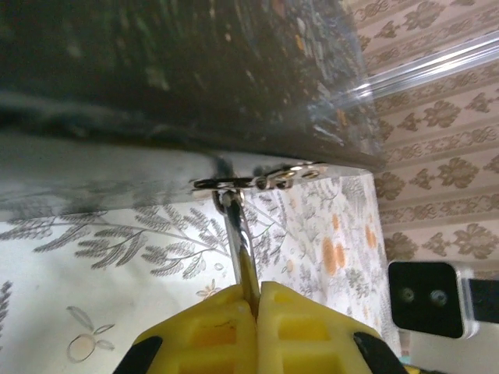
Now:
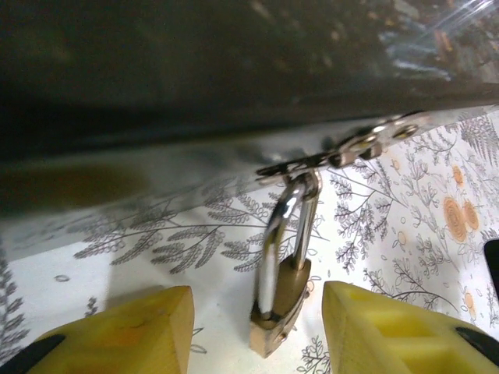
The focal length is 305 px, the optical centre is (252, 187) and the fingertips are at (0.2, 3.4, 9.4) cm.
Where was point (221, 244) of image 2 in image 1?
[143, 247]
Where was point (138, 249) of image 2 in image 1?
[64, 240]
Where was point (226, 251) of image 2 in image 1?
[146, 254]
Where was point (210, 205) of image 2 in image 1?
[139, 209]
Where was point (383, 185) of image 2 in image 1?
[281, 218]
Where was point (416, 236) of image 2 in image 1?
[300, 266]
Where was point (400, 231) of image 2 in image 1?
[289, 259]
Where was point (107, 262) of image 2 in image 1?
[30, 247]
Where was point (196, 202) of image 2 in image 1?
[127, 203]
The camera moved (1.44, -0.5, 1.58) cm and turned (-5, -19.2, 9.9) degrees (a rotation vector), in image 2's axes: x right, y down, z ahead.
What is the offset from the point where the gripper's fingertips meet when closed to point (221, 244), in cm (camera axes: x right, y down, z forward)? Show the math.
Same point in image 1: (143, 247)
Lens distortion: small
Corrected for the turn = (143, 247) rotated by (5, 19.2, -9.9) degrees = (259, 225)
Parallax in x = 259 - 221 = 38 px
Pixels from centre = 259 - 252 = 7 px
Depth = (focal length · move right - pixels from centre · move ahead) / parallax = (305 · 1.44 - 7 · 1.58) / 38 = (439.2 - 11.06) / 38 = 428.14 / 38 = 11.3 cm
Right of the camera = (x - centre x) · depth / focal length = (221 - 252) · 11.3 / 305 = -1.1 cm
Down from the camera = (y - centre y) · depth / focal length = (244 - 187) · 11.3 / 305 = 2.1 cm
From the fingertips = (right, down, depth) - fingertips = (-1.1, 2.1, 11.3) - (0.2, 3.4, 9.4) = (-1.3, -1.3, 1.9) cm
If I closed now, would that point be between the fingertips? no
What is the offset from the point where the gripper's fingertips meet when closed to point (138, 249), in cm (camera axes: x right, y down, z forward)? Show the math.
Same point in image 1: (64, 240)
Lens distortion: small
Corrected for the turn = (64, 240) rotated by (5, 19.2, -9.9) degrees = (193, 227)
Parallax in x = 193 - 138 = 55 px
Pixels from centre = 193 - 252 = -59 px
Depth = (focal length · move right - pixels from centre · move ahead) / parallax = (305 · 1.44 - (-59) · 1.58) / 55 = (439.2 - (-93.22)) / 55 = 532.42 / 55 = 9.7 cm
Right of the camera = (x - centre x) · depth / focal length = (138 - 252) · 9.7 / 305 = -3.6 cm
Down from the camera = (y - centre y) · depth / focal length = (249 - 187) · 9.7 / 305 = 2.0 cm
From the fingertips = (right, down, depth) - fingertips = (-3.6, 2.0, 9.7) - (0.2, 3.4, 9.4) = (-3.8, -1.4, 0.3) cm
If I closed now, would that point be between the fingertips? maybe
